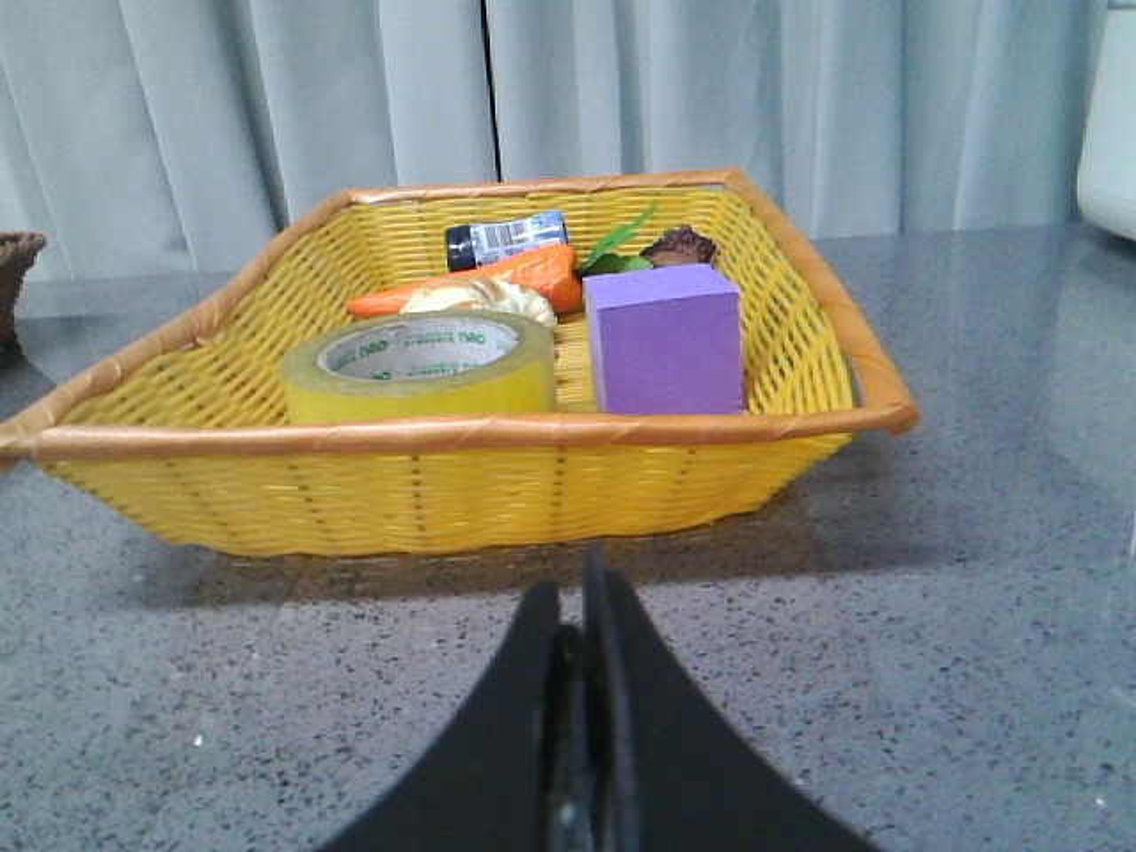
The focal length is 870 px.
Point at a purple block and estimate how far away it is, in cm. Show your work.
Location: (664, 327)
Endpoints: (592, 344), (739, 337)
Span in the image = √((739 - 592)² + (344 - 337)²) = 147 px
Actual span ≈ 6.2 cm
Depth = focal length × actual span / span in the image = 870 × 6.2 / 147 = 36.7 cm
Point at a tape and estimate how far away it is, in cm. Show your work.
Location: (338, 389)
Endpoints: (281, 372), (552, 357)
Span in the image = √((552 - 281)² + (372 - 357)²) = 271 px
Actual span ≈ 10.6 cm
Depth = focal length × actual span / span in the image = 870 × 10.6 / 271 = 34.0 cm
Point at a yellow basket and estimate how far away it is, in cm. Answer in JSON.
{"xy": [171, 430], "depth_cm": 26.8}
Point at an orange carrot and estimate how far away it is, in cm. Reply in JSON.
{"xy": [545, 267], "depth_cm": 52.5}
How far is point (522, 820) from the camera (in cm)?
6.4
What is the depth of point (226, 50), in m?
0.716
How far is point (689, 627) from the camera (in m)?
0.271
